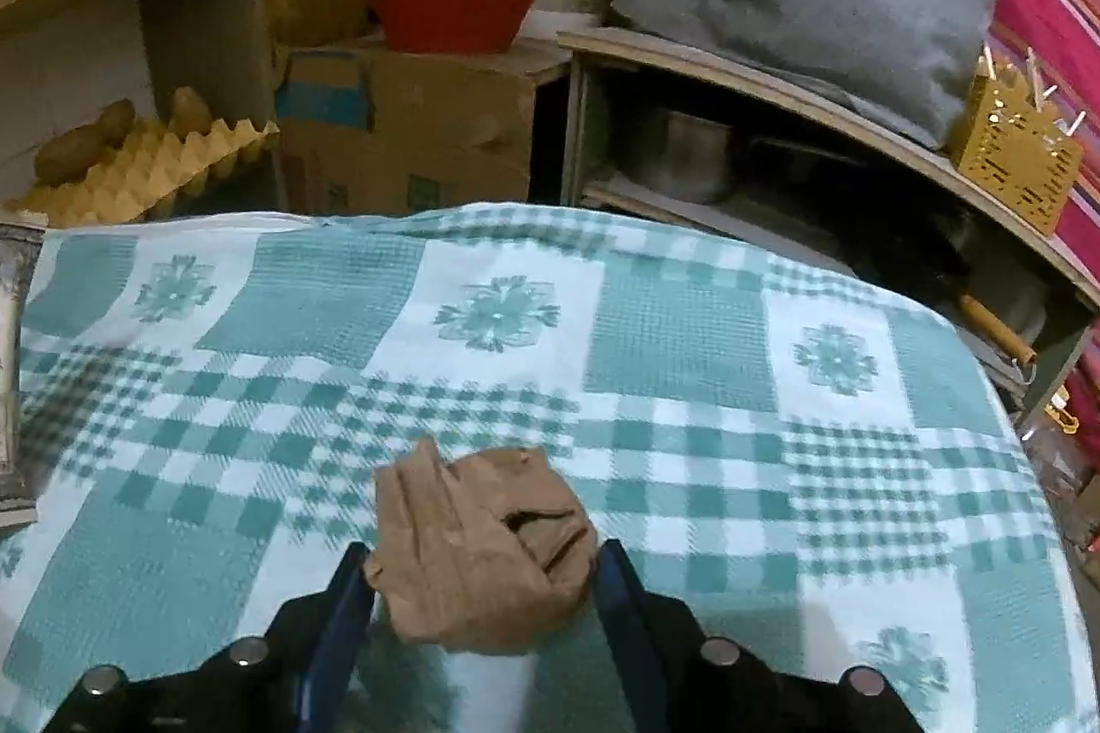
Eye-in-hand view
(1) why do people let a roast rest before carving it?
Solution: resting helps the meat hold on to its juices, so less runs out when you cut it.
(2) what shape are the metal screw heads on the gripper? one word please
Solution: round
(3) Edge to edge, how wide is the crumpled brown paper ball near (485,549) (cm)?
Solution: Looks like 4.8 centimeters.
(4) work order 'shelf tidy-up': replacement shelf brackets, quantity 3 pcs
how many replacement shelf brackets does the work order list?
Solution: it lists 3 pcs of replacement shelf brackets.
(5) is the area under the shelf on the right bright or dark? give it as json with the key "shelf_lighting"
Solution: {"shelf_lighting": "dark"}
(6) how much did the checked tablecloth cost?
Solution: i can't tell what the tablecloth cost from a photo.
